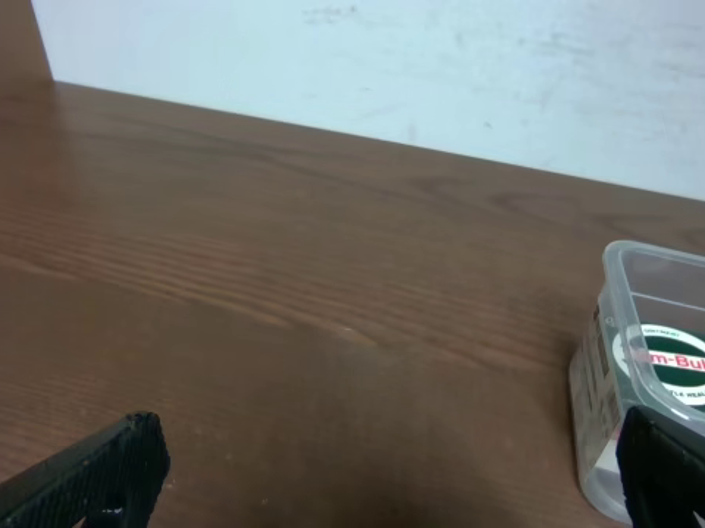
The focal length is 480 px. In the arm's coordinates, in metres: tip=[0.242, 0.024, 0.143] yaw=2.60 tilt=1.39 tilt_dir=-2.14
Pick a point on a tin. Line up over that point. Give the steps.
Tin: at (671, 364)
Going straight down, the gripper lands: below the picture
Error right in the picture ≈ 0.169 m
Error up in the picture ≈ 0.115 m
Picture right, in the arm's axes = (cos(yaw), sin(yaw)) = (cos(2.60), sin(2.60)) = (-0.857, 0.516)
Picture up, in the arm's axes = (-sin(yaw), cos(yaw)) = (-0.516, -0.857)
Move = error right × picture right + error up × picture up = 0.169 × (-0.857, 0.516) + 0.115 × (-0.516, -0.857) = (-0.204, -0.011) m
Goal = tip + move = (0.242, 0.024) + (-0.204, -0.011) = (0.038, 0.013) m
Length of the move = √((-0.204)² + (-0.011)²) = 0.204 m
Already lined up (within 0.02 m)? 0.204 ≥ 0.02, so no
